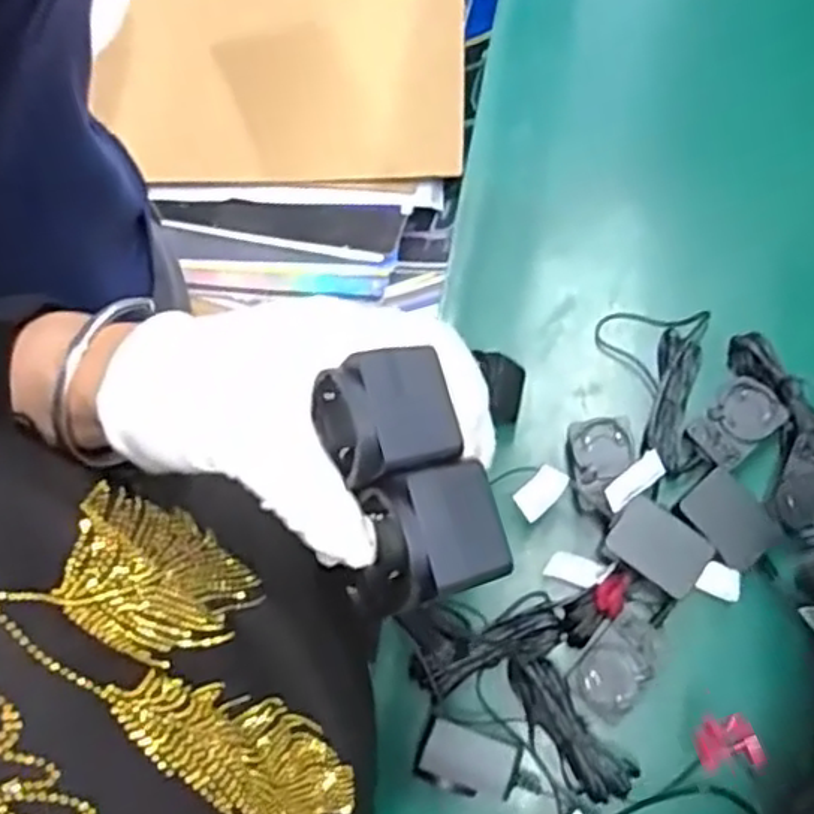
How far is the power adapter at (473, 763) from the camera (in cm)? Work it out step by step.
Endpoints: (419, 743), (511, 778)
Real size: about 5.8 cm
Size in pixels = sqrt((511 - 419)^2 + (778 - 743)^2) = 98 px
Focal length: about 860 px
Distance from the camera = focal length * real size / size in pixels = 860 * 5.8 / 98 = 50.9 cm
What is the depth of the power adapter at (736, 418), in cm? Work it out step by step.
Endpoints: (771, 389), (706, 460)
Real size: about 6.2 cm
Size in pixels = sqrt((771 - 706)^2 + (460 - 389)^2) = 96 px
Distance from the camera = focal length * real size / size in pixels = 860 * 6.2 / 96 = 55.5 cm
